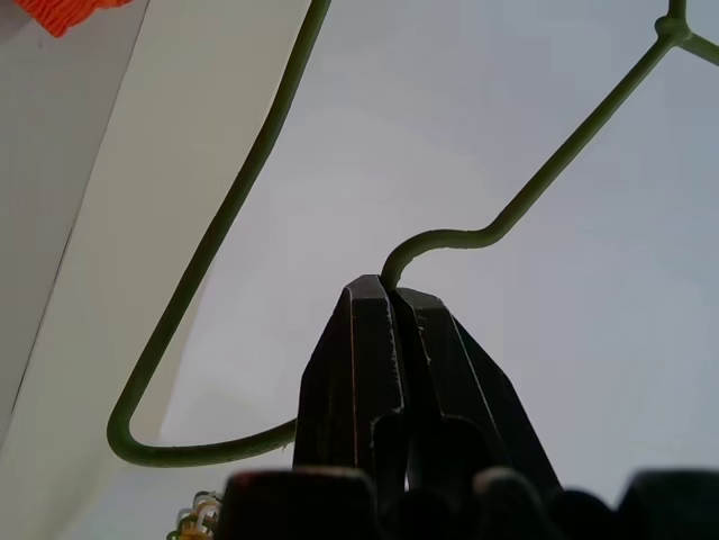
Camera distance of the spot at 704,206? 56.4 cm
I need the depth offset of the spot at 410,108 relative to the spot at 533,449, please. 50.2 cm
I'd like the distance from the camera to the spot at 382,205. 57.1 cm
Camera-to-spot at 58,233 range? 30.7 cm
